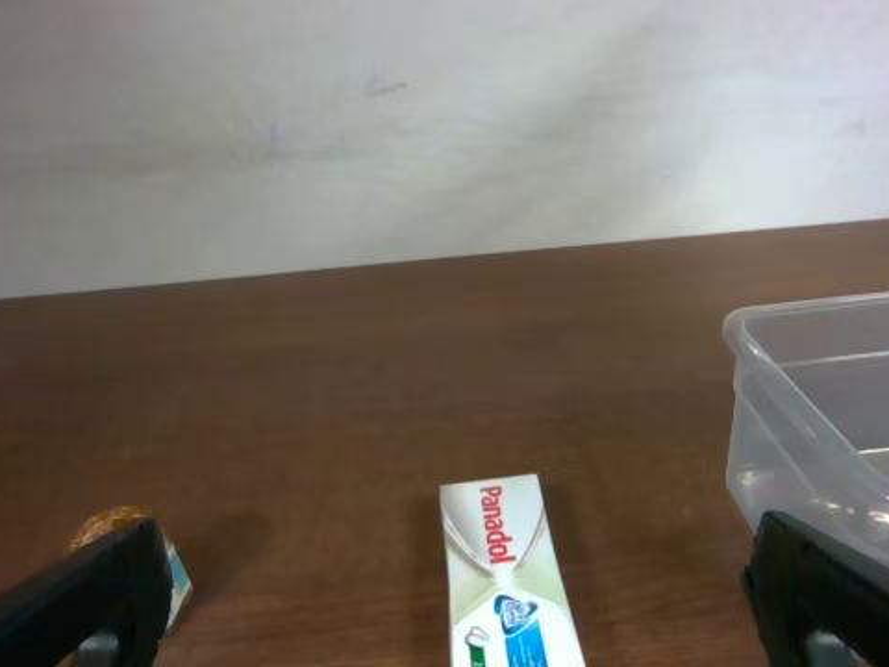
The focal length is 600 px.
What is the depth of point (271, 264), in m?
0.608
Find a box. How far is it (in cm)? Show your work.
Position in the image: (510, 608)
Opposite edges: (449, 577), (558, 570)
Size in the image = sqrt((558 - 449)^2 + (577 - 570)^2) = 109 px
Physical size ≈ 4.6 cm
Depth = focal length * physical size / size in the image = 600 * 4.6 / 109 = 25.3 cm
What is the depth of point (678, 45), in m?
0.533
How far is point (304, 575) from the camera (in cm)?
29.3
